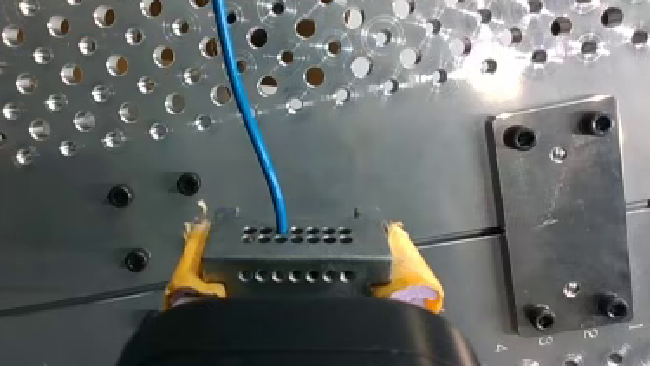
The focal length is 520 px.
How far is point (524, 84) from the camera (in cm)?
21.5
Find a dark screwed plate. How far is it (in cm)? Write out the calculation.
Location: (565, 210)
Opposite edges: (549, 105), (570, 331)
Size in pixels = sqrt((570 - 549)^2 + (331 - 105)^2) = 227 px
Physical size: about 10.1 cm
Distance = focal length * physical size / size in pixels = 520 * 10.1 / 227 = 23.1 cm
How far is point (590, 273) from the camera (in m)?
0.226
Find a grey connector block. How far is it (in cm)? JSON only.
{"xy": [295, 264], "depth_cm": 10.7}
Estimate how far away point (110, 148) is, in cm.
22.6
